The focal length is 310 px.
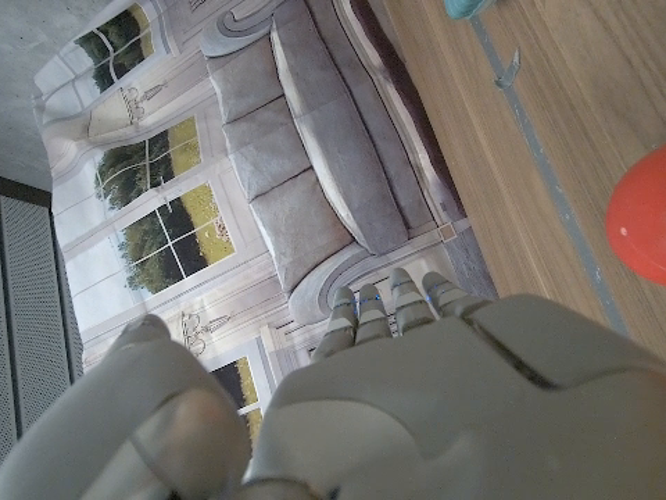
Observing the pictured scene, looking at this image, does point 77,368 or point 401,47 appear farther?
point 77,368

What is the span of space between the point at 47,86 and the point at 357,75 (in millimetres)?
786

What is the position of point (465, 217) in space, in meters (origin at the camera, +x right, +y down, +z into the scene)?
(0.221, -0.049, 0.531)

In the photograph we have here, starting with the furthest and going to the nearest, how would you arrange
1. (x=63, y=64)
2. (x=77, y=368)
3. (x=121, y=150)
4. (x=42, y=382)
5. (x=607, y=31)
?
(x=77, y=368)
(x=42, y=382)
(x=63, y=64)
(x=121, y=150)
(x=607, y=31)

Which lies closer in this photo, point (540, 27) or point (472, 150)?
point (540, 27)

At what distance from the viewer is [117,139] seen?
2.284 feet

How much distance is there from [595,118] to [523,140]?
0.09 meters

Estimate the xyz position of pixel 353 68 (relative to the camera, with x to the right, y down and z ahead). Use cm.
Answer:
(3.7, -32.2, 61.0)

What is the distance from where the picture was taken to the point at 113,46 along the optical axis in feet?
2.46

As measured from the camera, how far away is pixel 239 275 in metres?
0.59

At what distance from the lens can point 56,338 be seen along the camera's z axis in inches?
42.97

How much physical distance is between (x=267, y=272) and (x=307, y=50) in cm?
42.5

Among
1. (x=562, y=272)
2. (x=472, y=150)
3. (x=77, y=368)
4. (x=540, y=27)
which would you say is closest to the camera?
(x=540, y=27)

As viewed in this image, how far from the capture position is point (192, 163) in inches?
24.49

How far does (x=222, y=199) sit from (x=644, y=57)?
574 millimetres

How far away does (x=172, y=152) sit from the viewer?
649 millimetres

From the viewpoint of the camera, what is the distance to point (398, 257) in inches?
21.11

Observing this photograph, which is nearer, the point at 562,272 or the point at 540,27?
the point at 540,27

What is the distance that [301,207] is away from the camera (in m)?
0.58

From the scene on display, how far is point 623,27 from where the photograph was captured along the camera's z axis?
0.17 meters

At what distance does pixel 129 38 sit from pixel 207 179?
45.3 centimetres

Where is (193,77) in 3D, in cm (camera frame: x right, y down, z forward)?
(-32.1, -36.3, 70.4)
